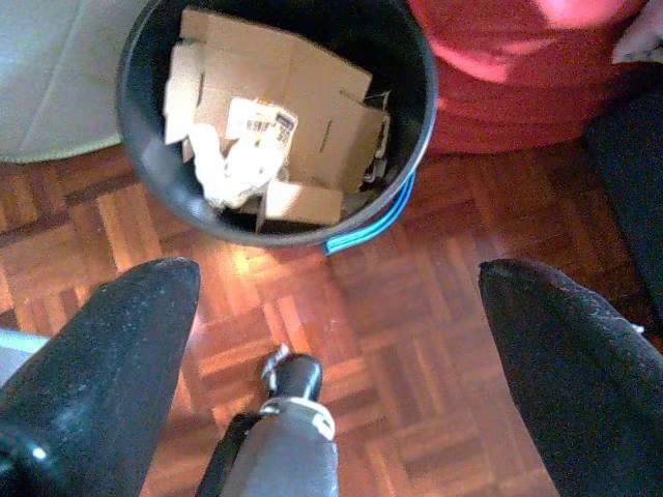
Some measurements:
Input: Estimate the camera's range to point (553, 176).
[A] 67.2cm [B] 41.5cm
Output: A
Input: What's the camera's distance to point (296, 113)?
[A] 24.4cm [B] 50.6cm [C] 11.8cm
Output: B
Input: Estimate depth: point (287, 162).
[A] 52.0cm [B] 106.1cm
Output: A
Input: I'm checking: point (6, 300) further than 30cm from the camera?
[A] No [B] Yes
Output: B
